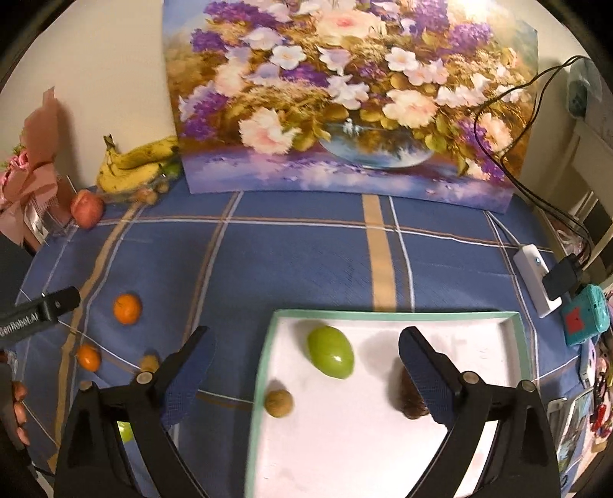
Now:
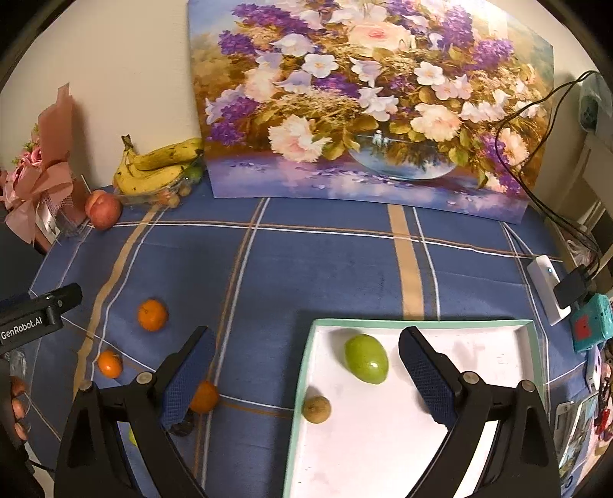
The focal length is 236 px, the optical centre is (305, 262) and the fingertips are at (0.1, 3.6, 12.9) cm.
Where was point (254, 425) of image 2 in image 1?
[216, 417]
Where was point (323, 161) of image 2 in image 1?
[294, 153]
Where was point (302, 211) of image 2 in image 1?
[274, 203]
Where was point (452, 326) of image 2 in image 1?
[429, 318]
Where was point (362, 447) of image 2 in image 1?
[328, 444]
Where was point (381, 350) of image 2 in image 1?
[345, 343]
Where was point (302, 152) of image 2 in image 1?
[273, 144]
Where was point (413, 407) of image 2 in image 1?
[383, 403]
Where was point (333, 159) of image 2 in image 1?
[304, 150]
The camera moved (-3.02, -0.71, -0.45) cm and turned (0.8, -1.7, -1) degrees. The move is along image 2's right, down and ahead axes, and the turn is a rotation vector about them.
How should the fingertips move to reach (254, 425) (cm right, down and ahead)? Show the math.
In image 1: (216, 417)
Lens distortion: too large to triangulate
Estimated depth ≈ 18.6 cm
Right of the camera ≈ -4.9 cm
Down from the camera ≈ 15.9 cm
From the fingertips = (right, down, depth) - fingertips = (-4.9, 15.9, 18.6) - (0.1, 3.6, 12.9) = (-5.0, 12.3, 5.7) cm
Between the fingers? no
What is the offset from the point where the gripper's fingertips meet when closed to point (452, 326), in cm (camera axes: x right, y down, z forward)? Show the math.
In image 1: (429, 318)
Lens distortion: too large to triangulate
Estimated depth ≈ 21.0 cm
Right of the camera ≈ 15.8 cm
Down from the camera ≈ 6.9 cm
From the fingertips = (right, down, depth) - fingertips = (15.8, 6.9, 21.0) - (0.1, 3.6, 12.9) = (15.7, 3.3, 8.1) cm
Between the fingers? no
